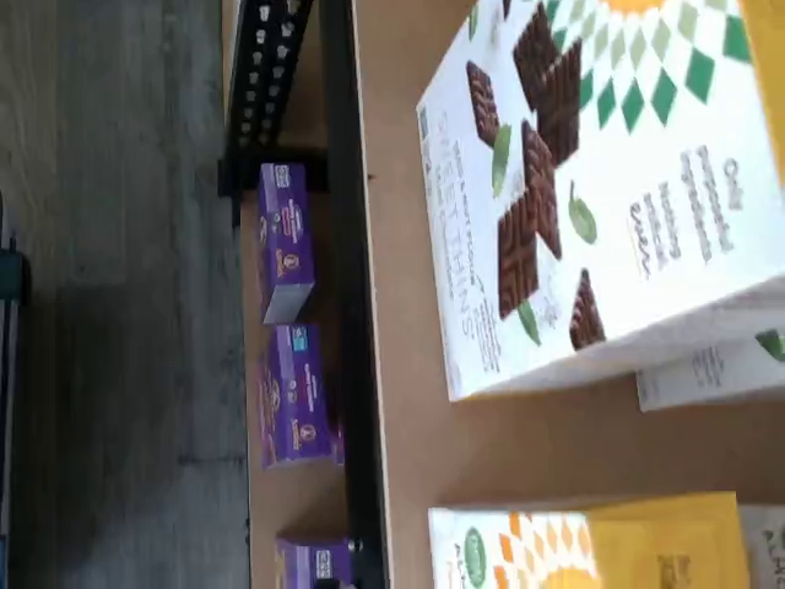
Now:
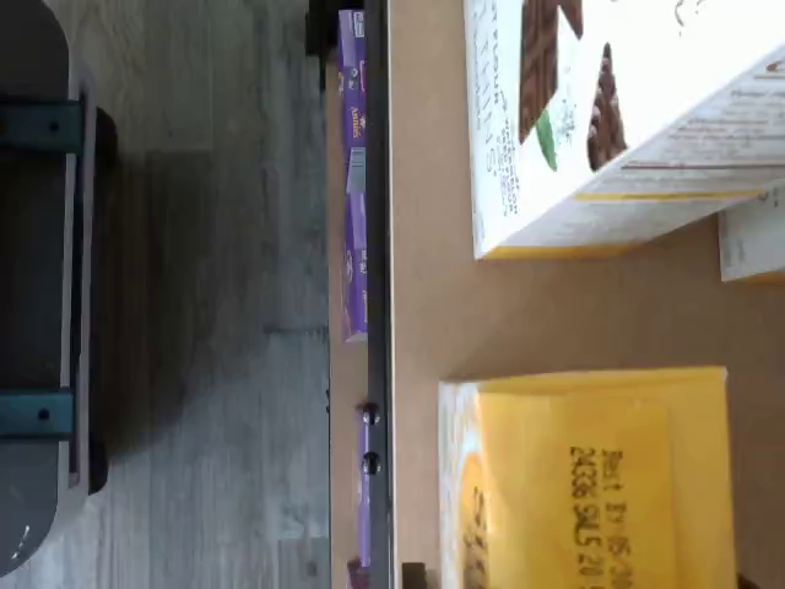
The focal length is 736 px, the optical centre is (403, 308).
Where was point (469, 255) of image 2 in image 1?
[444, 398]
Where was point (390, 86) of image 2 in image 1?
[374, 263]
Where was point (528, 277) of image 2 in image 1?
[493, 415]
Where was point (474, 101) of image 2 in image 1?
[444, 276]
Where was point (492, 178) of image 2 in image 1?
[469, 340]
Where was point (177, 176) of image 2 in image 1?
[89, 310]
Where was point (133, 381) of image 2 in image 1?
[39, 523]
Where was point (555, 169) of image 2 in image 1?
[538, 344]
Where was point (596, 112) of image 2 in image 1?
[577, 312]
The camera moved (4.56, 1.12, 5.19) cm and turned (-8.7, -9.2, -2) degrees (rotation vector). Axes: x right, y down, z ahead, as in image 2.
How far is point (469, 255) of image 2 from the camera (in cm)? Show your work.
In image 1: (444, 398)
Lens distortion: small
Corrected for the turn = (444, 398) rotated by (8.7, 9.2, 2) degrees = (563, 290)
Disparity in x = 563 - 469 = 94 px
Pixels from centre = 563 - 403 = 160 px
Depth = (focal length * move right - pixels from centre * move ahead) / disparity = (736 * 4.56 - 160 * 5.19) / 94 = (3356.16 - 830.4) / 94 = 2525.76 / 94 = 26.9 cm
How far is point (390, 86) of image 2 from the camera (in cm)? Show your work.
In image 1: (374, 263)
Lens distortion: small
Corrected for the turn = (374, 263) rotated by (8.7, 9.2, 2) degrees = (497, 149)
Disparity in x = 497 - 390 = 107 px
Pixels from centre = 497 - 403 = 94 px
Depth = (focal length * move right - pixels from centre * move ahead) / disparity = (736 * 4.56 - 94 * 5.19) / 107 = (3356.16 - 487.86) / 107 = 2868.3 / 107 = 26.8 cm
